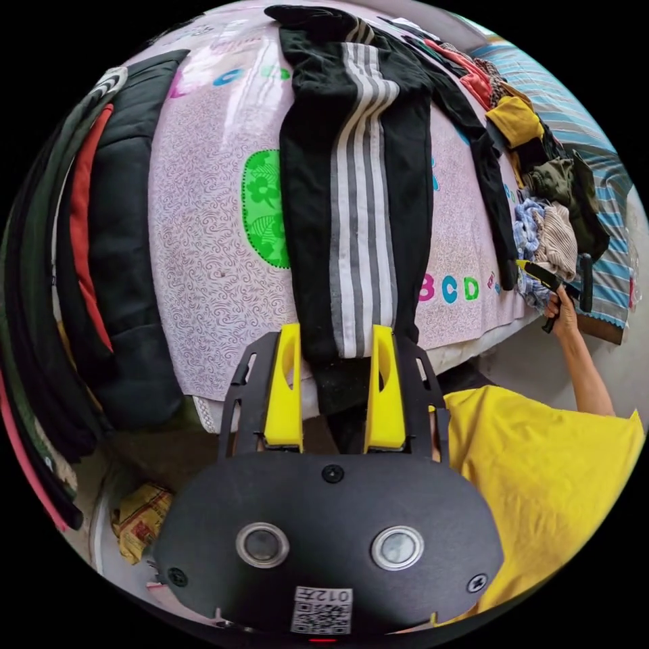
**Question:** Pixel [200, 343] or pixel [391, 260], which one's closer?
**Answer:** pixel [200, 343]

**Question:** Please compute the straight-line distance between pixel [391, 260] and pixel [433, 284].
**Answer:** 0.086 m

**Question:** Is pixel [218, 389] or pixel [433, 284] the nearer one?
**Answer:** pixel [218, 389]

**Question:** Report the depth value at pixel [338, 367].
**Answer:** 0.183 m

